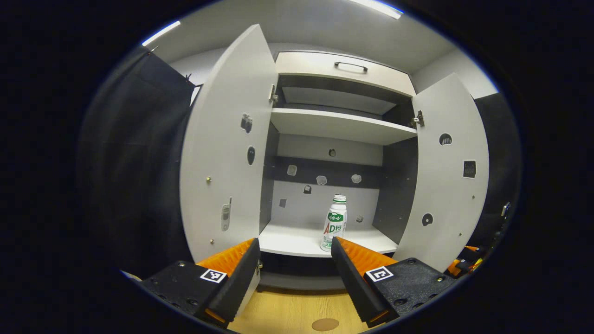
Looking at this photo, what's the depth of the white bottle near x=334, y=222?
(a) 0.38 metres
(b) 0.22 metres
-> a
At what distance from the camera does pixel x=241, y=266 appear?
(a) 0.03 metres
(b) 0.05 metres
(c) 0.08 metres
(d) 0.01 metres
-> c
Can you tell how far pixel x=187, y=167 is from the camera?
(a) 0.12 metres
(b) 0.09 metres
(c) 0.04 metres
(d) 0.06 metres
-> a
How far is the closed drawer near x=343, y=69 from me, looking through this camera?
(a) 0.38 metres
(b) 0.18 metres
(c) 1.62 metres
(d) 0.78 metres
-> a
What's the depth to pixel x=295, y=91?
(a) 1.15 metres
(b) 5.57 metres
(c) 0.52 metres
(d) 2.53 metres
-> c
How far from the camera would you say pixel x=313, y=207 is?
(a) 1.22 metres
(b) 0.64 metres
-> b
Does pixel x=237, y=191 or pixel x=272, y=95 sit farther from the camera?
(a) pixel x=272, y=95
(b) pixel x=237, y=191
-> a
